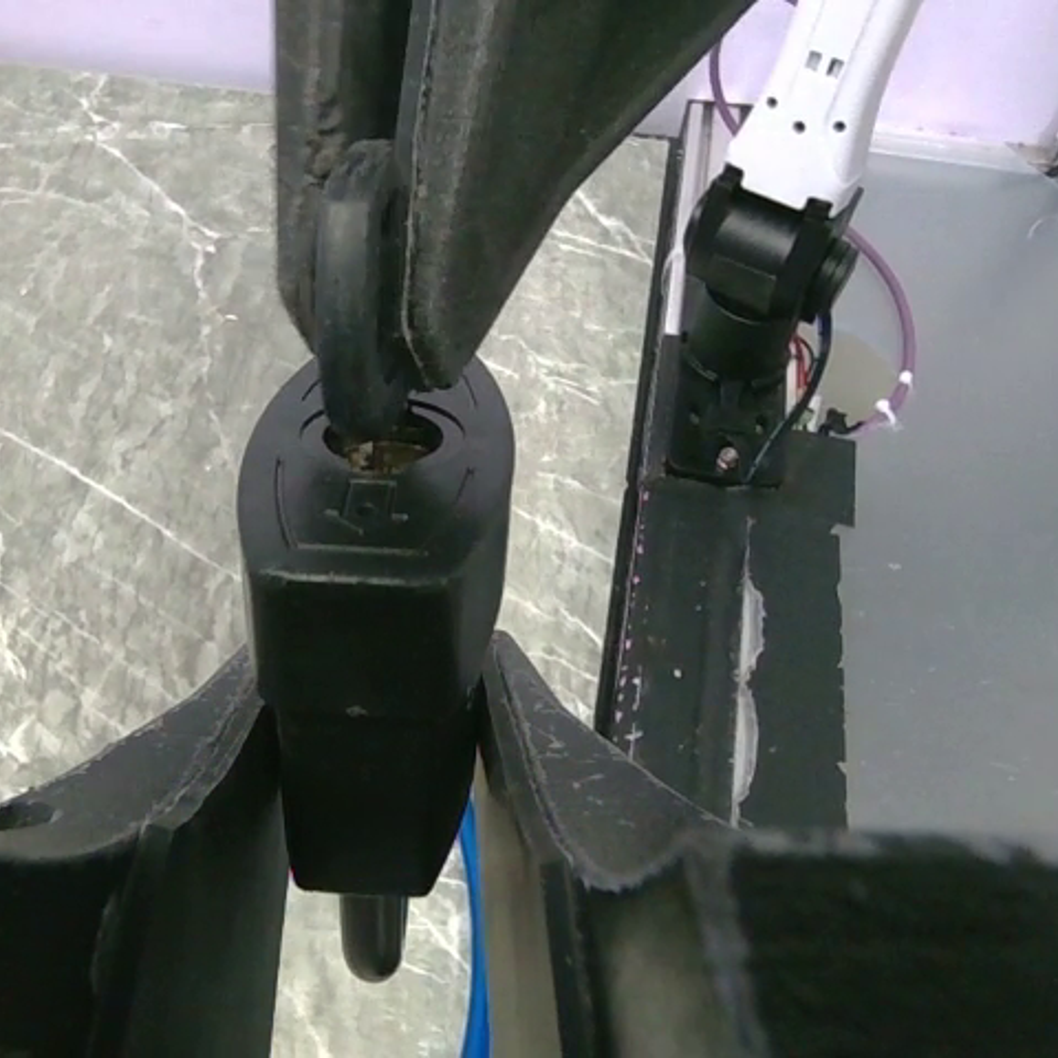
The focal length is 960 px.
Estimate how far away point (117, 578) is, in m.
0.541
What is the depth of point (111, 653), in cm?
51.5
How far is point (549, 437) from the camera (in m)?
0.593
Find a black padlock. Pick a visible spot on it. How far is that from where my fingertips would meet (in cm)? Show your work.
Where the fingertips would meet: at (395, 647), depth ≈ 14.9 cm
Black padlock: at (375, 519), depth ≈ 9.3 cm
Ahead = object depth - fingertip depth = 9.3 - 14.9 = -5.6 cm
Right of the fingertips ≈ 0.0 cm
Down from the fingertips ≈ -1.9 cm
Total distance = sqrt(ahead^2 + right^2 + down^2) = sqrt((-5.6)^2 + 0.0^2 + (-1.9)^2) = 5.9 cm
